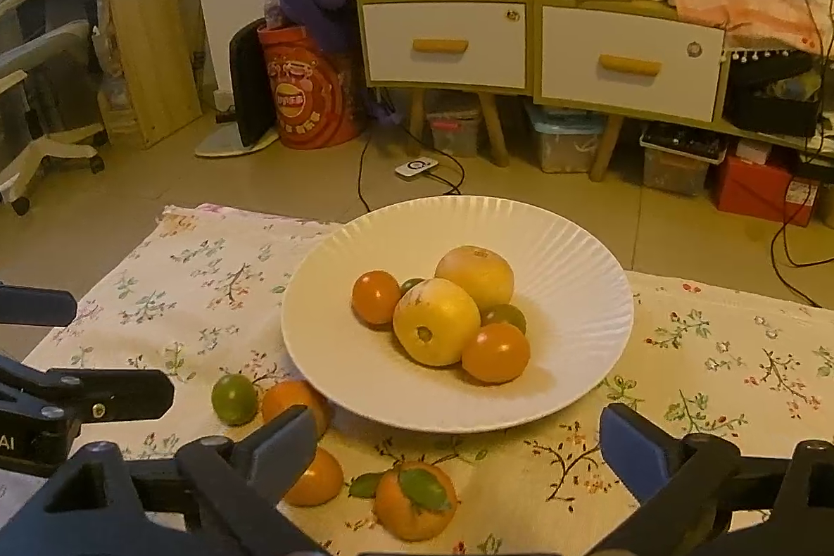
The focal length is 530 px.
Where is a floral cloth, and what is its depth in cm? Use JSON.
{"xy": [761, 372], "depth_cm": 29.5}
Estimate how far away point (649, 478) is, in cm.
9.9
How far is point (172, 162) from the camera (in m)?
1.406
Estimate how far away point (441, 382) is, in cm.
29.3
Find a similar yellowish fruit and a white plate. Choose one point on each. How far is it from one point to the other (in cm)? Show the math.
Similar yellowish fruit: at (436, 318), depth ≈ 29.0 cm
White plate: at (573, 290), depth ≈ 33.2 cm
Gap in the image plane ≈ 8.8 cm
Depth gap = 33.2 − 29.0 = 4.2 cm
Total distance = √(gap in the image plane² + depth gap²) = √(8.8² + 4.2²) = 9.8 cm
